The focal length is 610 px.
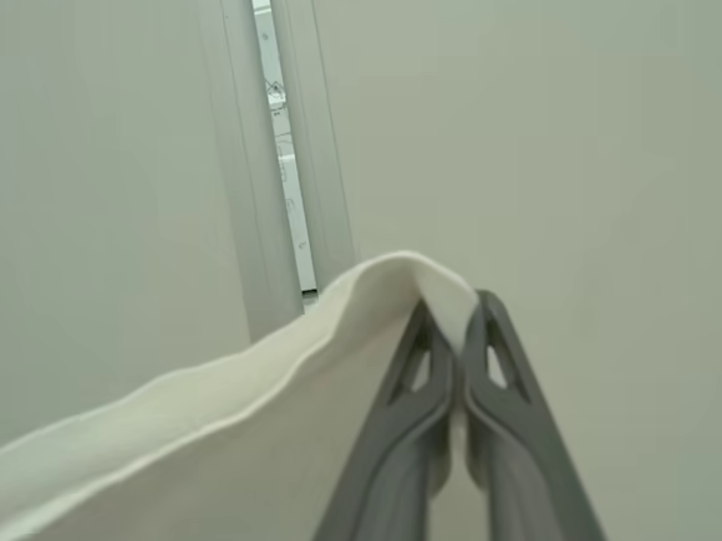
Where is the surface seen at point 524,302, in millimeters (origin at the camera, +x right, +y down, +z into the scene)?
(114, 23, 420)

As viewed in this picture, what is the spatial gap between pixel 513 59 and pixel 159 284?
0.992 feet

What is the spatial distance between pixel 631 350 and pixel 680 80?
189 millimetres

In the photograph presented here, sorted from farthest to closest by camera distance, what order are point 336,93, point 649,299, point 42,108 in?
point 42,108, point 336,93, point 649,299

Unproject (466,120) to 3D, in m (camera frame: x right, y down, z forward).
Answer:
(0.074, -0.107, 0.429)

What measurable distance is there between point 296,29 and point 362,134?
9.0cm

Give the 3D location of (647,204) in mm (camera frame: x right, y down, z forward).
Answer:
(196, -45, 401)

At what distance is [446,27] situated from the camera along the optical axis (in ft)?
1.416

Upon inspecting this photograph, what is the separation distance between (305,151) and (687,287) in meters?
0.284

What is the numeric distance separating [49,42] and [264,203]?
0.684 feet

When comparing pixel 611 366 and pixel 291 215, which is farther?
pixel 291 215

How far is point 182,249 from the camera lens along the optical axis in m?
0.467

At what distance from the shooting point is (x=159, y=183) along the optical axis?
1.541ft

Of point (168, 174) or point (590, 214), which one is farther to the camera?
point (168, 174)

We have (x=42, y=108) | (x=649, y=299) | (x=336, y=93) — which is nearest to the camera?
(x=649, y=299)

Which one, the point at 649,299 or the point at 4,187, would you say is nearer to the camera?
the point at 649,299

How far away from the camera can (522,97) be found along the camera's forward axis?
420 millimetres

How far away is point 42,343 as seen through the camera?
48.8cm

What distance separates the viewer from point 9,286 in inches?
19.42

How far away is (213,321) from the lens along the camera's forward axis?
1.519 ft

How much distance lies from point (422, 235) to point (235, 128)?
0.156 metres

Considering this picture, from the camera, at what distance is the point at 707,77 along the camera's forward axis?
392 millimetres

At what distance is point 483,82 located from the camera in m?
0.426
